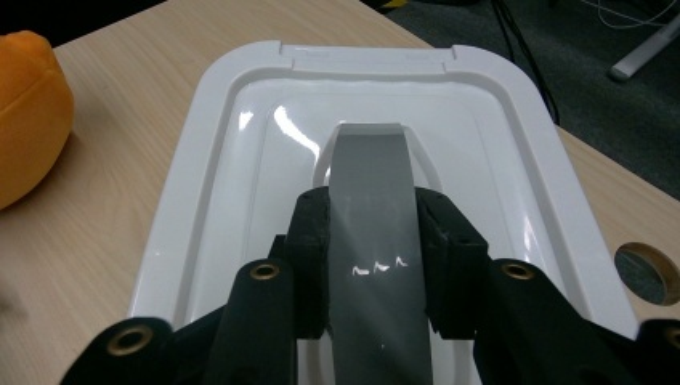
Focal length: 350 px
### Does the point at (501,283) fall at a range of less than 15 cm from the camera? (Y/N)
Y

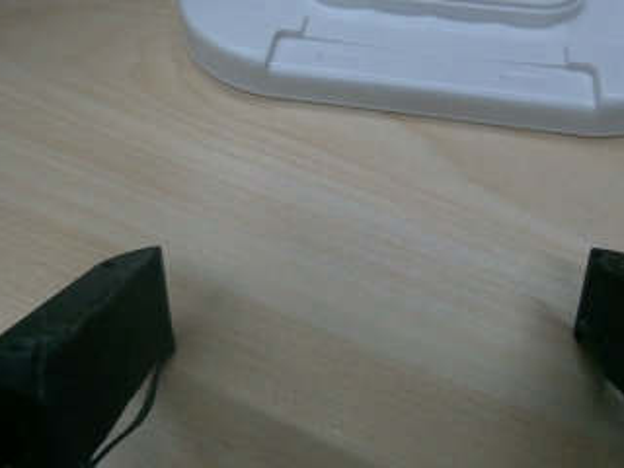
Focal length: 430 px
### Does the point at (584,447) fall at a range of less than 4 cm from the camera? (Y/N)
N

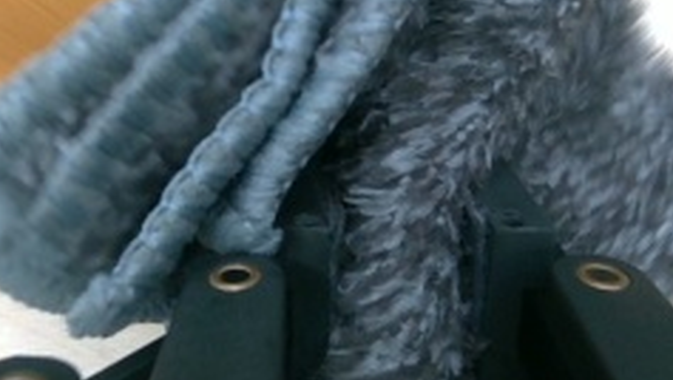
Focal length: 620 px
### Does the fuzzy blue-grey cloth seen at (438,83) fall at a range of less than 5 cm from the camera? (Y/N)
N

